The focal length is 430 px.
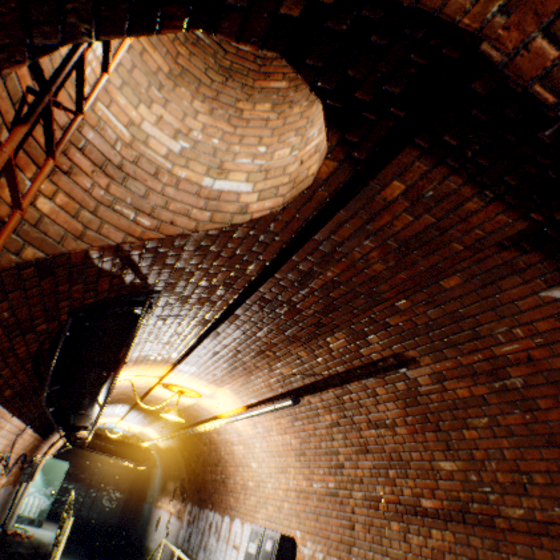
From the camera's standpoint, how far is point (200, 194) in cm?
298

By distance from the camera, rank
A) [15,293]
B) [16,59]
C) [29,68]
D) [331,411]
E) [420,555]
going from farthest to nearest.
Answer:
[331,411]
[420,555]
[15,293]
[29,68]
[16,59]

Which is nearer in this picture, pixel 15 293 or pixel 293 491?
pixel 15 293

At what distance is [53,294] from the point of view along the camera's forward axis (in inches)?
113

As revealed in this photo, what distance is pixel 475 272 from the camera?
8.99 feet

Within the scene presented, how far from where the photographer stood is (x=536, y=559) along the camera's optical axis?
9.79ft

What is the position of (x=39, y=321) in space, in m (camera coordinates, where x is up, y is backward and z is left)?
(-0.32, -3.15, 1.77)

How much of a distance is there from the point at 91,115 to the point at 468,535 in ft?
14.3

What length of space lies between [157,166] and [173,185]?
16cm

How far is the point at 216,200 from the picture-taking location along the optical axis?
2.97 m

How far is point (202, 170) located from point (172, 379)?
4.80 metres

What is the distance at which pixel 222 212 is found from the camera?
290 centimetres

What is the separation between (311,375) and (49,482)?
43.4ft

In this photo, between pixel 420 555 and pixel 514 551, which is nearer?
pixel 514 551

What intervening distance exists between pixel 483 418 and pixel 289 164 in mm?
2511

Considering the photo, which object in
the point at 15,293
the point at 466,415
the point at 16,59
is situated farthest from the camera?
the point at 466,415

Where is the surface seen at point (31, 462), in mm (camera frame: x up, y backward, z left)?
(-4618, -10350, 6254)

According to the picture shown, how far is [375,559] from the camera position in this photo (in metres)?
4.51

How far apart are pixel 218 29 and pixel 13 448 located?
7.47 m

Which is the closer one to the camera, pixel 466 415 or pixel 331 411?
pixel 466 415

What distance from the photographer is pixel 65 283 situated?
2.83m

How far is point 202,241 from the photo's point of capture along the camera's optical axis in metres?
2.97

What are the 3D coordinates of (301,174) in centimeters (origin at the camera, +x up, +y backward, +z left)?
(62, -268, -13)
